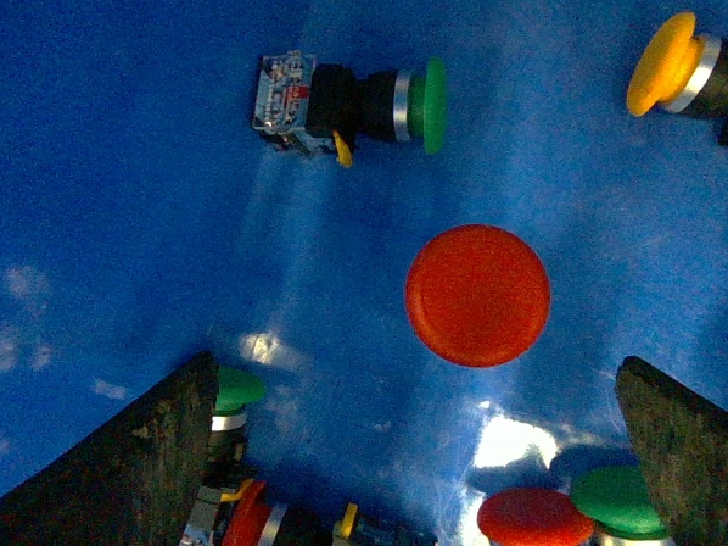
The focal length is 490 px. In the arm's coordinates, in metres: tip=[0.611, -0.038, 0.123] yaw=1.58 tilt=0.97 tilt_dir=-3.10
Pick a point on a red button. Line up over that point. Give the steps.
Red button: at (479, 294)
Where the gripper would land: (394, 427)
Offset right in the picture ≈ 0.019 m
Offset up in the picture ≈ 0.021 m
Picture right, in the arm's axes = (cos(yaw), sin(yaw)) = (cos(1.58), sin(1.58)) = (-0.009, 1.000)
Picture up, in the arm's axes = (-sin(yaw), cos(yaw)) = (-1.000, -0.009)
Move = offset right * picture right + offset up * picture up = 0.019 * (-0.009, 1.000) + 0.021 * (-1.000, -0.009) = (-0.021, 0.019) m
Target = tip + move = (0.611, -0.038) + (-0.021, 0.019) = (0.590, -0.019) m
Length of the move = sqrt((-0.021)^2 + 0.019^2) = 0.028 m
Lined up to begin with (within 0.02 m)? 0.028 >= 0.02, so no
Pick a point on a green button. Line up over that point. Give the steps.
Green button: at (369, 102)
Where the gripper would land: (394, 427)
Offset right in the picture ≈ -0.011 m
Offset up in the picture ≈ 0.115 m
Picture right, in the arm's axes = (cos(yaw), sin(yaw)) = (cos(1.58), sin(1.58)) = (-0.009, 1.000)
Picture up, in the arm's axes = (-sin(yaw), cos(yaw)) = (-1.000, -0.009)
Move = offset right * picture right + offset up * picture up = -0.011 * (-0.009, 1.000) + 0.115 * (-1.000, -0.009) = (-0.115, -0.012) m
Target = tip + move = (0.611, -0.038) + (-0.115, -0.012) = (0.496, -0.050) m
Length of the move = sqrt((-0.115)^2 + (-0.012)^2) = 0.116 m
Lined up to begin with (within 0.02 m)? 0.116 >= 0.02, so no
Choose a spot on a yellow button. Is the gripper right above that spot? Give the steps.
Yellow button: at (675, 61)
Where the gripper would land: (394, 427)
Offset right in the picture ≈ 0.101 m
Offset up in the picture ≈ 0.117 m
Picture right, in the arm's axes = (cos(yaw), sin(yaw)) = (cos(1.58), sin(1.58)) = (-0.009, 1.000)
Picture up, in the arm's axes = (-sin(yaw), cos(yaw)) = (-1.000, -0.009)
Move = offset right * picture right + offset up * picture up = 0.101 * (-0.009, 1.000) + 0.117 * (-1.000, -0.009) = (-0.118, 0.100) m
Target = tip + move = (0.611, -0.038) + (-0.118, 0.100) = (0.493, 0.062) m
Length of the move = sqrt((-0.118)^2 + 0.100^2) = 0.155 m
Lined up (within 0.02 m)? 0.155 >= 0.02, so no
